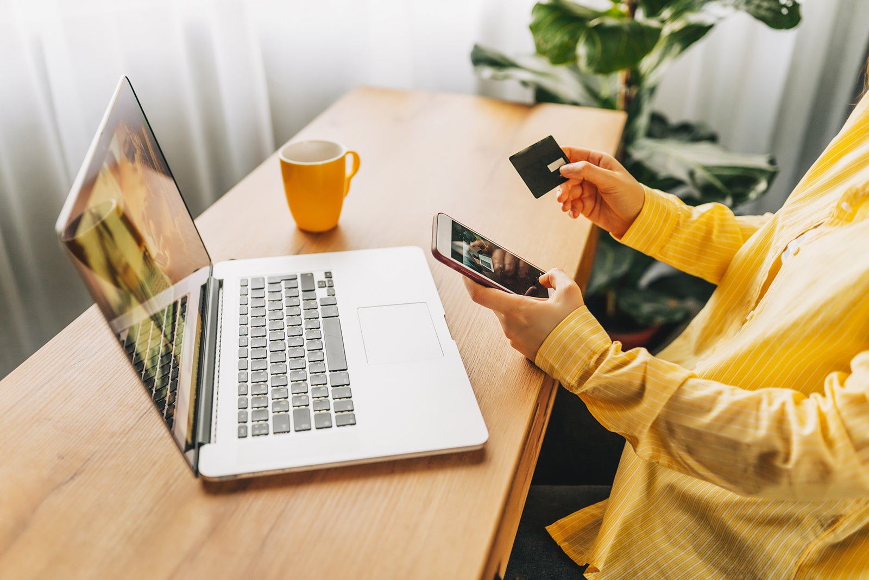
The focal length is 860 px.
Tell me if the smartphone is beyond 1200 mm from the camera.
No
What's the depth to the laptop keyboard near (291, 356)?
Approximately 817 mm
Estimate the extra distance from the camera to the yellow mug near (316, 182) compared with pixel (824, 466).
Approximately 299 mm
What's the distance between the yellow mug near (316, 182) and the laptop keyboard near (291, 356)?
Approximately 261 mm
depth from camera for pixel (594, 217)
Approximately 1043 mm
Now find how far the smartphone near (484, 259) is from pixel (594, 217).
Approximately 237 mm
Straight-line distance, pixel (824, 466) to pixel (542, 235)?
Approximately 438 mm
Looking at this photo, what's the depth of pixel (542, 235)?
Approximately 1036 mm
